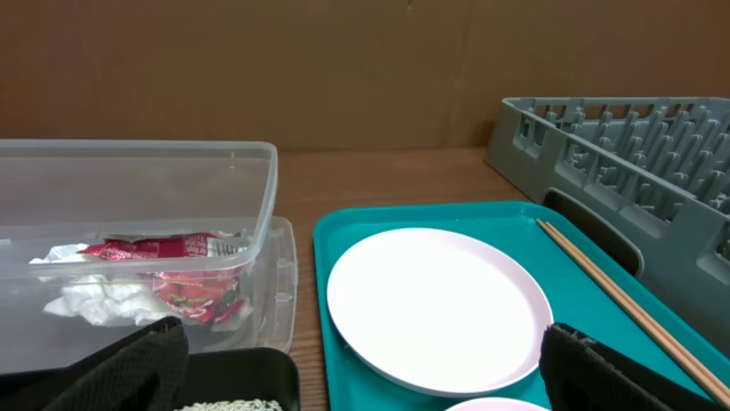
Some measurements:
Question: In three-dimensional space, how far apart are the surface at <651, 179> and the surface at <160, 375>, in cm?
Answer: Approx. 43.0cm.

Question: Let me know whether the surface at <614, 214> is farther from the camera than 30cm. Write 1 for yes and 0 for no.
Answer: 1

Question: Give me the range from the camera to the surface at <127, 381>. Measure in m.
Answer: Approx. 0.072m.

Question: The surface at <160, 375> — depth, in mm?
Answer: Approx. 83mm.

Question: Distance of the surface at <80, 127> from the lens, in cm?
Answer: Approx. 52.7cm.

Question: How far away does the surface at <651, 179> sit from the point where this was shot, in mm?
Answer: Approx. 357mm.

